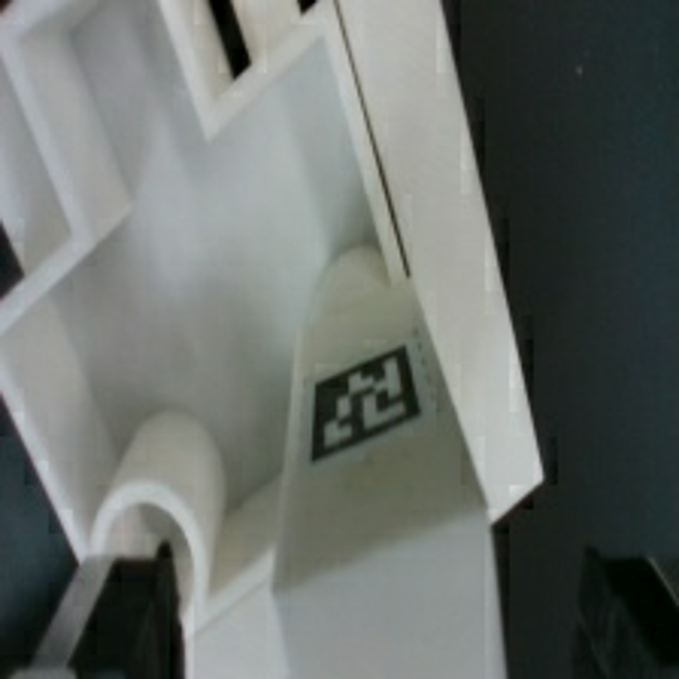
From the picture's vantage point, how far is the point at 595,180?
0.483 ft

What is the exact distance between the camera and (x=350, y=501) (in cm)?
7.6

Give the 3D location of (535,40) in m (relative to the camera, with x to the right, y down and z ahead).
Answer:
(0.055, -0.048, 0.139)

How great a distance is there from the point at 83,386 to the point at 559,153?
152 mm

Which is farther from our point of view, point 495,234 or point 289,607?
point 495,234

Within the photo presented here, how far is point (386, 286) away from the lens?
0.123 metres

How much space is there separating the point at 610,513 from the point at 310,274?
4.60 inches

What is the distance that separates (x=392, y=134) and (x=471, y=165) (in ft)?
0.065

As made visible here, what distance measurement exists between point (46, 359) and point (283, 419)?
0.069 m

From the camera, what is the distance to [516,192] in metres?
0.147

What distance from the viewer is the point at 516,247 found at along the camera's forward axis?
151mm

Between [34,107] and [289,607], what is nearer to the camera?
[289,607]

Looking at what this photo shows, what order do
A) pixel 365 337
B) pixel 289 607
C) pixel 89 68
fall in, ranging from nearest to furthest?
pixel 289 607, pixel 365 337, pixel 89 68

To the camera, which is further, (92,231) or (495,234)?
(495,234)

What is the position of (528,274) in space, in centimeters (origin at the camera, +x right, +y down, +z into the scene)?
(5.9, -1.1, 15.2)

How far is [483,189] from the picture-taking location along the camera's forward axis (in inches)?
5.77

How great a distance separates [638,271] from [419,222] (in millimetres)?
83

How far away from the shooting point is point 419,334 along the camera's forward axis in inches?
4.05

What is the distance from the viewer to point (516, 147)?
0.474ft

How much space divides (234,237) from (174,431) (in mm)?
40

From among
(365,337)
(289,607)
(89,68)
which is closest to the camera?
(289,607)

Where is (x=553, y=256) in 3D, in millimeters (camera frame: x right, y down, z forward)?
(66, -14, 152)

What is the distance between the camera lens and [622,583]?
0.076 meters
